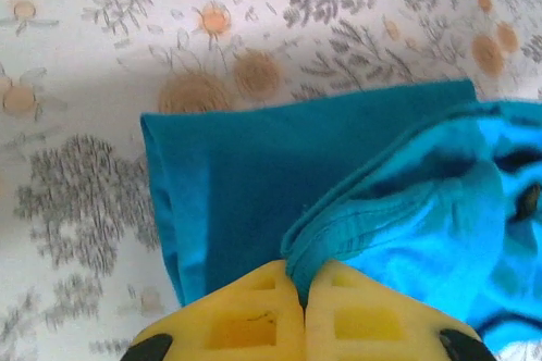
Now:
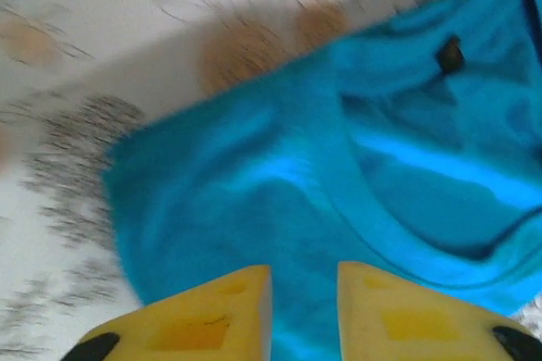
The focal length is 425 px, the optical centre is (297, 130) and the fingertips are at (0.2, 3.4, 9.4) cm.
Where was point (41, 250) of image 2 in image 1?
[29, 269]
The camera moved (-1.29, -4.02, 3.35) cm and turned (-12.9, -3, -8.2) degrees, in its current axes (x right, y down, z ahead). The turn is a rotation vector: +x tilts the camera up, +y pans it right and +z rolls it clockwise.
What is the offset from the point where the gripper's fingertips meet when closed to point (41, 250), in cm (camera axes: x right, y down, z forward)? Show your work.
Match in image 1: (29, 269)
Lens distortion: small
With the camera's turn undone = (29, 269) rotated by (12.9, 3, 8.2) degrees = (59, 132)
Disparity in y = 132 - 250 = -118 px
Pixels from centre = 132 - 130 = 2 px
Depth = (focal length * move down - pixels from centre * move ahead) / disparity = (425 * (-4.02) - 2 * 3.35) / (-118) = (-1708.5 - 6.7) / (-118) = -1715.2 / (-118) = 14.5 cm
Right of the camera = (x - centre x) * depth / focal length = (41 - 297) * 14.5 / 425 = -8.7 cm
Down from the camera = (y - centre y) * depth / focal length = (250 - 130) * 14.5 / 425 = 4.1 cm
From the fingertips = (right, down, depth) - fingertips = (-8.7, 4.1, 14.5) - (0.2, 3.4, 9.4) = (-8.9, 0.7, 5.1) cm
Would closing now pinch that exact spot? no
